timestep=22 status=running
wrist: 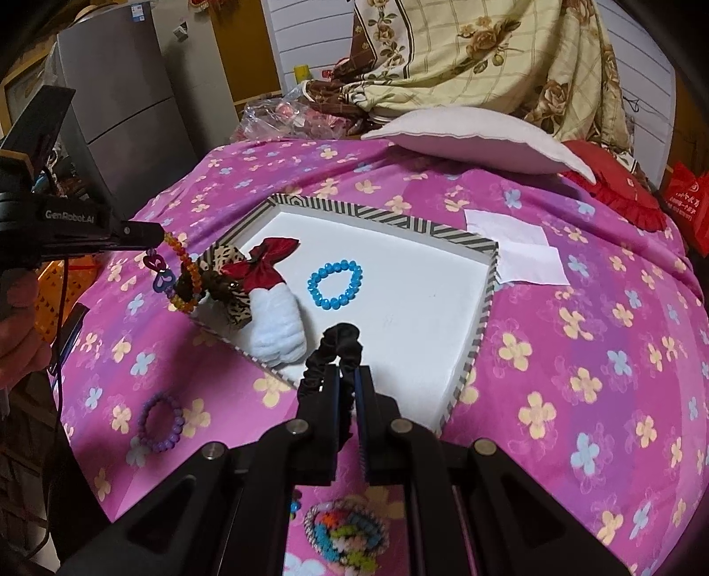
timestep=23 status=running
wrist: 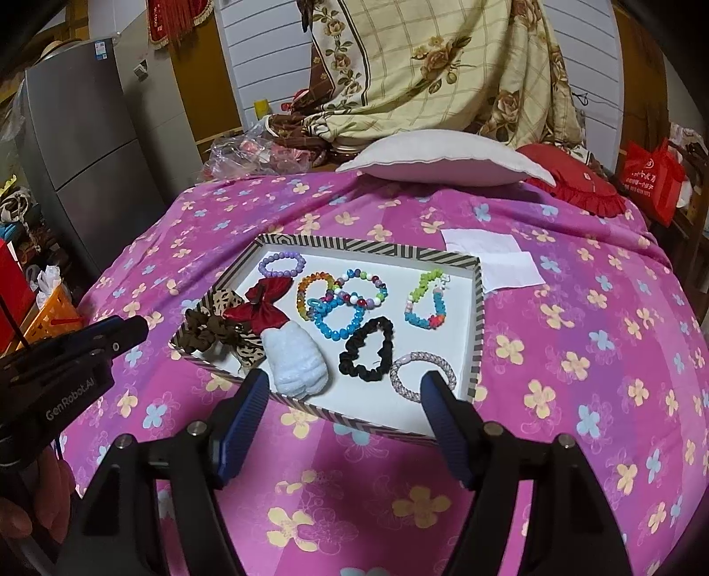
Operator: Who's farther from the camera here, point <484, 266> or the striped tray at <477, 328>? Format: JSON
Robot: {"result": "point <484, 266>"}
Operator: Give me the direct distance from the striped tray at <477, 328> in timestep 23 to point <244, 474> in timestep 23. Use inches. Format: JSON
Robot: {"result_in": 10.6}
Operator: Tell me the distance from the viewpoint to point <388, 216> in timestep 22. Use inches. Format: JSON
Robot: {"result_in": 12.5}
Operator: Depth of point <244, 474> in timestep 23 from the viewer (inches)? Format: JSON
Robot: {"result_in": 8.0}
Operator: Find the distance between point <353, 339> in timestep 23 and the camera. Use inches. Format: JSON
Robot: {"result_in": 11.0}
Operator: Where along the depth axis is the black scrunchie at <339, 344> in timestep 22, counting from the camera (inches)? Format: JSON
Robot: {"result_in": 4.9}
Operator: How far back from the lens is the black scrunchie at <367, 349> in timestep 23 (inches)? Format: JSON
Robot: {"result_in": 11.1}
